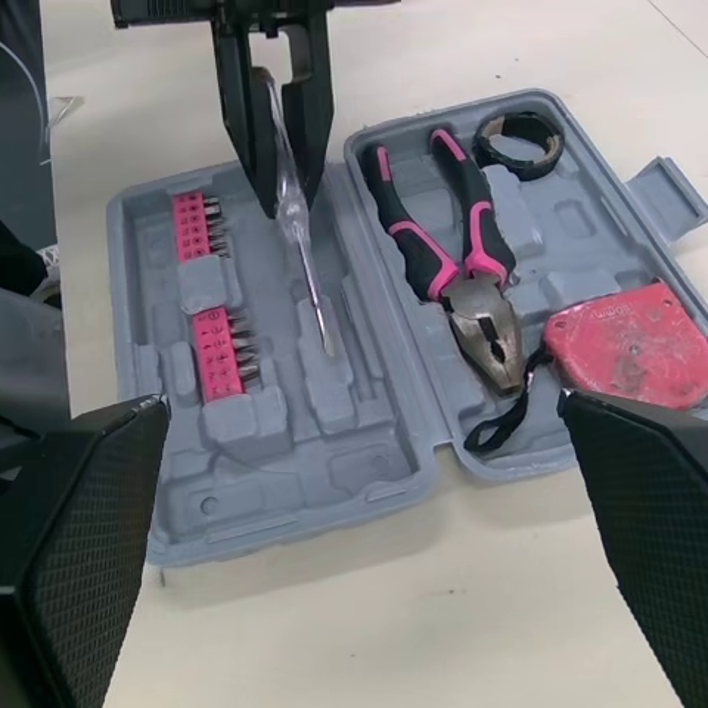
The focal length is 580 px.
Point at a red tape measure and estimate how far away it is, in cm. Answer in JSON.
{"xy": [630, 347], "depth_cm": 23.1}
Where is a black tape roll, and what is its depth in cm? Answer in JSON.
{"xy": [515, 142], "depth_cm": 31.0}
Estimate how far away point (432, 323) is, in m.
0.252
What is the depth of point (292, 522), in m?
0.213
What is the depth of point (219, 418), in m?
0.240
